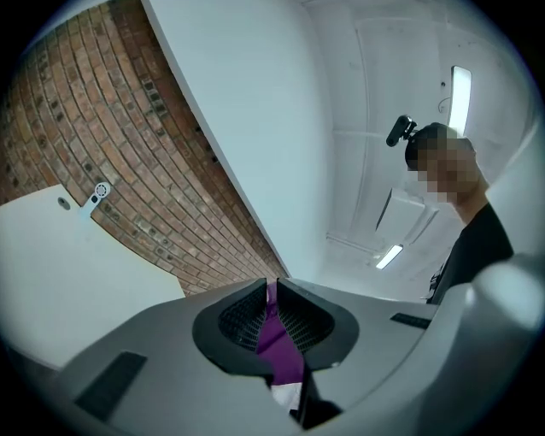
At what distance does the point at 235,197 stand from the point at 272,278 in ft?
4.44

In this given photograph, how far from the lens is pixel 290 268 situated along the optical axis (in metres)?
1.77

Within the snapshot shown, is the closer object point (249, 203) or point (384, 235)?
point (249, 203)

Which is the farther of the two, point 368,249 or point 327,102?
point 368,249

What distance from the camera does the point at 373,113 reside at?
102.5 cm

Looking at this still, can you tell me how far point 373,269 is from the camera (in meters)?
2.93

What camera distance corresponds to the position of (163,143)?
451 millimetres

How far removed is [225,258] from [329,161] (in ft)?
5.86

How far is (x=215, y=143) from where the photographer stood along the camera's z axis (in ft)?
1.79

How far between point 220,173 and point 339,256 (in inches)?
152.99

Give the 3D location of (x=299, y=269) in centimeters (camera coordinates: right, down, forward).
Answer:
(46.6, 89.6, 213.0)

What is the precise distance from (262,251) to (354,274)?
3.57m

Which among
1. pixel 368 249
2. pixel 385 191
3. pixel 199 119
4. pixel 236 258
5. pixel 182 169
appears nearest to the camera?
pixel 199 119

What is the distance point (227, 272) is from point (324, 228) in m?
2.10

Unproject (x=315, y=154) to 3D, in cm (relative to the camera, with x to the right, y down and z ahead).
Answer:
(47.2, -69.6, 129.4)

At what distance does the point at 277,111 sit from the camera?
0.72 m

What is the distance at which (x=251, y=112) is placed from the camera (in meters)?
0.59

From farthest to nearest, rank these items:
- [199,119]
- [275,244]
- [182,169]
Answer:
1. [275,244]
2. [182,169]
3. [199,119]

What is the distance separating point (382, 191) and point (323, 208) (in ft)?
3.23

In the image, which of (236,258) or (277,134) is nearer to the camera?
(277,134)

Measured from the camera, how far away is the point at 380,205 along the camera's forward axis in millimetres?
1805

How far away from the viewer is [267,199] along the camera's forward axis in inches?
37.00

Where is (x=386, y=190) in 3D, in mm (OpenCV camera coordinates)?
(1727, -418, 1573)
